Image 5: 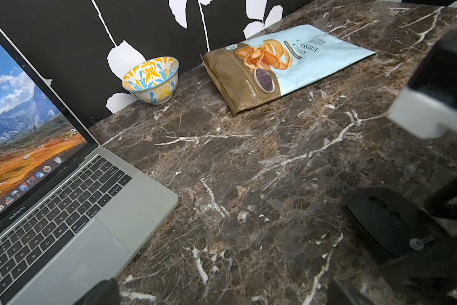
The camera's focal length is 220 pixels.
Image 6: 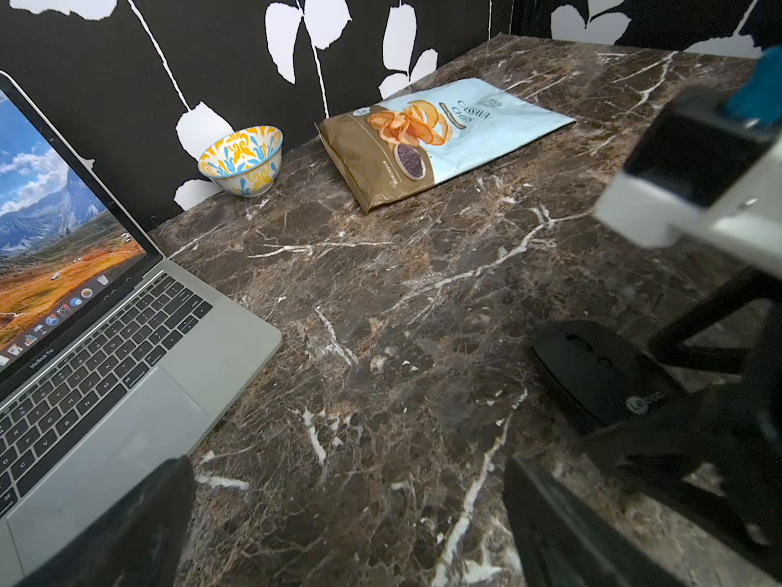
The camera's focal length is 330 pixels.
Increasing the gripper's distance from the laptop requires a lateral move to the right.
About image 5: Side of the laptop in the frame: left.
